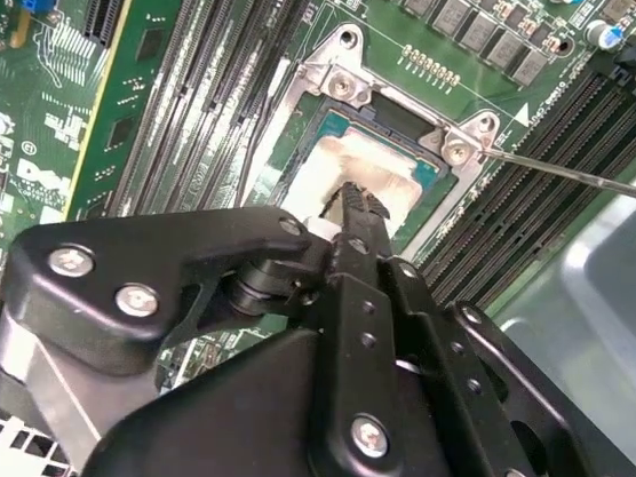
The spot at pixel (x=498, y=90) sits 151 mm from the camera.
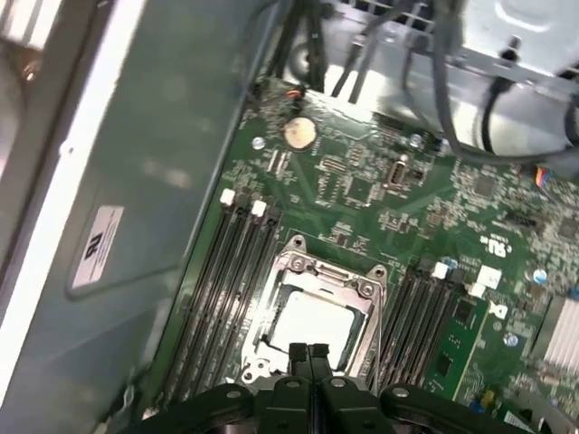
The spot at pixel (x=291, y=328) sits 225 mm from the camera.
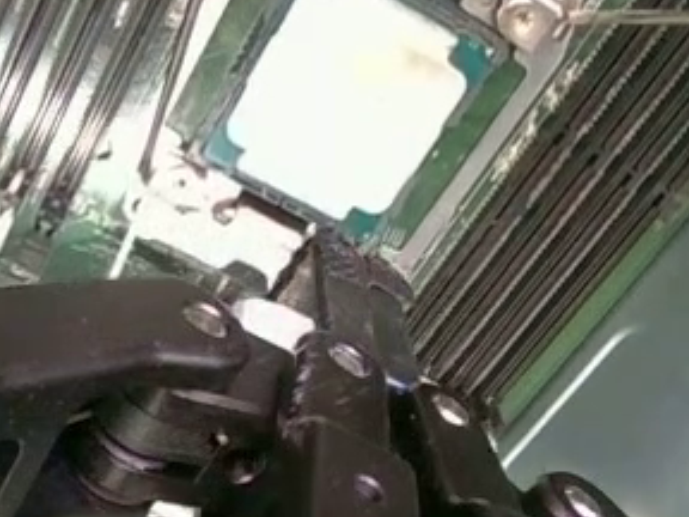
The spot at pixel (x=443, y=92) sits 215 mm from the camera.
